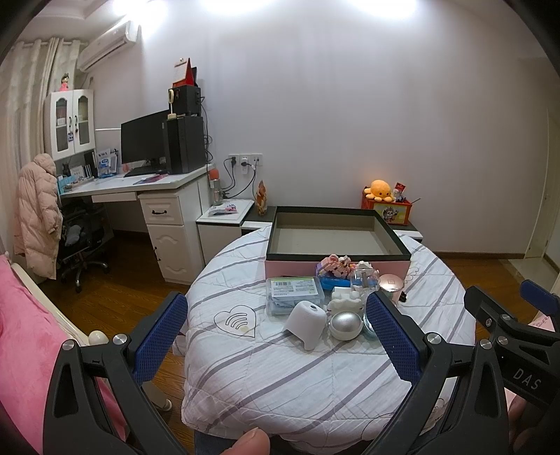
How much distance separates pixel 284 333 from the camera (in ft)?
0.931

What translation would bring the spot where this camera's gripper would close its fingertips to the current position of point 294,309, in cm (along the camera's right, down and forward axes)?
(2.7, 7.1, 14.6)

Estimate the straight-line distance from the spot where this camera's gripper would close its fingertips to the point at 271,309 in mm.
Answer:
208

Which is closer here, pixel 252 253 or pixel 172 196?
pixel 252 253

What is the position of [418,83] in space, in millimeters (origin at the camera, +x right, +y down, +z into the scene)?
(1049, -1079, 1037)

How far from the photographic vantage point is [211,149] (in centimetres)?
149.1

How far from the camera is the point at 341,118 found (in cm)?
128.1

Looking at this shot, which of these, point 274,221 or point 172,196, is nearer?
point 274,221

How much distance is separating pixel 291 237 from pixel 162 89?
5.584ft

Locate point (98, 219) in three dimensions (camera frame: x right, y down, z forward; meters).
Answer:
(-1.562, -0.099, 1.428)

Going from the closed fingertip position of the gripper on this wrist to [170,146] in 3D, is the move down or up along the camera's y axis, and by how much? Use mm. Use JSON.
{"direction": "up", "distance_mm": 564}

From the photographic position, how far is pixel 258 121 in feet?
4.475

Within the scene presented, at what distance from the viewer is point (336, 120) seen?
1.290 meters

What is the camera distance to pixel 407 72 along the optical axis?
1.018 meters

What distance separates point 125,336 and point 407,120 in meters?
1.733

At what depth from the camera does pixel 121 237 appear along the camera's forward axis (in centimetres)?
202.3

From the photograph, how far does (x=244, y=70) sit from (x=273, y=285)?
150.6 centimetres

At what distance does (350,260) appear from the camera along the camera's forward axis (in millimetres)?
349

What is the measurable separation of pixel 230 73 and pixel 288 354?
164.2cm

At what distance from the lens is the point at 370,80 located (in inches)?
43.87

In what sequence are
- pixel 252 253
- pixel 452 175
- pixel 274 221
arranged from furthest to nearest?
pixel 452 175 → pixel 274 221 → pixel 252 253

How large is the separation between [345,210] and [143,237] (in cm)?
212.2

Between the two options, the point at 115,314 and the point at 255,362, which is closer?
the point at 255,362

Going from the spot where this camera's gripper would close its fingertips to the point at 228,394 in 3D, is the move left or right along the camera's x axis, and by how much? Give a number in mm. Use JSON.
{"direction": "left", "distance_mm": 58}

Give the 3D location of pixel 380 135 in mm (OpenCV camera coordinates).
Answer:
(741, -672, 1285)

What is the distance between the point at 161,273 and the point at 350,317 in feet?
5.305

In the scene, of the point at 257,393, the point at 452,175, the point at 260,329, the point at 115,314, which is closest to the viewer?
the point at 257,393
